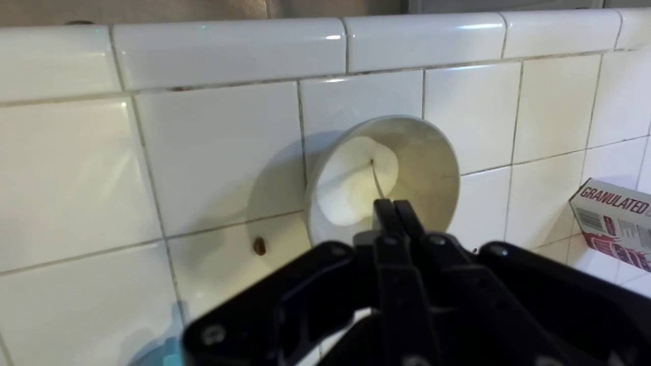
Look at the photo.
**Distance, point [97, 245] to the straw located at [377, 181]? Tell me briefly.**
Roughly 21.8cm.

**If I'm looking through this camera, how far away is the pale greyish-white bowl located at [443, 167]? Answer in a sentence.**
I'd say 30.7cm.

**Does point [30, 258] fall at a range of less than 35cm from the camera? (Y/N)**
Y.

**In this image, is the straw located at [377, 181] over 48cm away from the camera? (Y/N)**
N.

